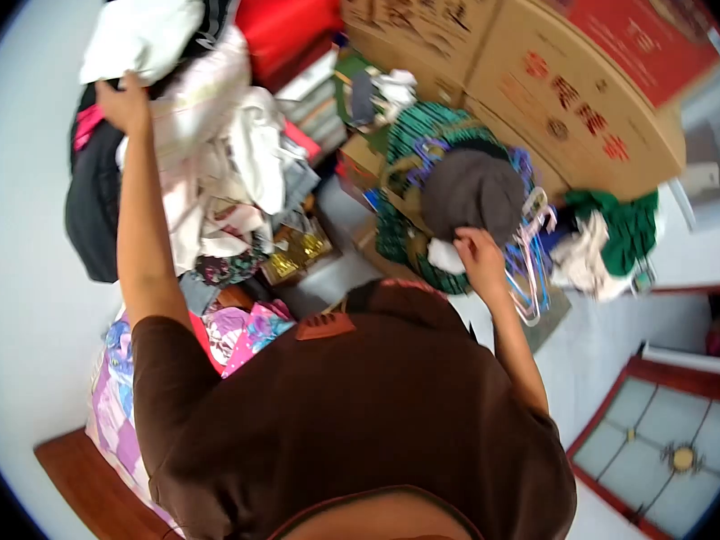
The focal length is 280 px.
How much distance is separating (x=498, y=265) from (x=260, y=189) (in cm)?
56.3

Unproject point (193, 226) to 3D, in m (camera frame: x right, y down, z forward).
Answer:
(-0.378, -0.093, 0.538)

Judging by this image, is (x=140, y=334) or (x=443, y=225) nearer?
(x=140, y=334)

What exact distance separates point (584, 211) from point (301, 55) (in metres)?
0.84

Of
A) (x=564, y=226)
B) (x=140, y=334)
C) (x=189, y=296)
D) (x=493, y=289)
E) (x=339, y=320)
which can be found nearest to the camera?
(x=140, y=334)

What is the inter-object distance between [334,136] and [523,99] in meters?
0.82

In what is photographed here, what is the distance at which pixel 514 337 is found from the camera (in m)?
0.37

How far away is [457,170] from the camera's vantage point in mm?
518

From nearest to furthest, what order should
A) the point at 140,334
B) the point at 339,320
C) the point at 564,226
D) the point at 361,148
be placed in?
the point at 140,334 < the point at 339,320 < the point at 564,226 < the point at 361,148

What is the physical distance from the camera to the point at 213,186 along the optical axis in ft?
1.77

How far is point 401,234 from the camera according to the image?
0.63 metres

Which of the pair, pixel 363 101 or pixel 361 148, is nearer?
pixel 363 101

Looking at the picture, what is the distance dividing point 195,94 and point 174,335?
398 millimetres

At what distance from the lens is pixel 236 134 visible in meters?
0.53

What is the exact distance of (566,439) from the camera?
162.3cm

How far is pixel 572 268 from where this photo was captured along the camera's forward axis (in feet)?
1.79

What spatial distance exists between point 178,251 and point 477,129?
75.8 centimetres

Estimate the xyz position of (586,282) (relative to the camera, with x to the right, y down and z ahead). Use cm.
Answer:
(58.6, 4.2, 54.0)

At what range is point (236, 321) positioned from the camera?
0.96m

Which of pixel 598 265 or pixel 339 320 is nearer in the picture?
pixel 339 320

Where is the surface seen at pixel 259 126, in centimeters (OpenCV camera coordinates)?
(-24.4, -34.2, 56.8)

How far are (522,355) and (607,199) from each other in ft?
1.37

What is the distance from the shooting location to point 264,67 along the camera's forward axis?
525mm
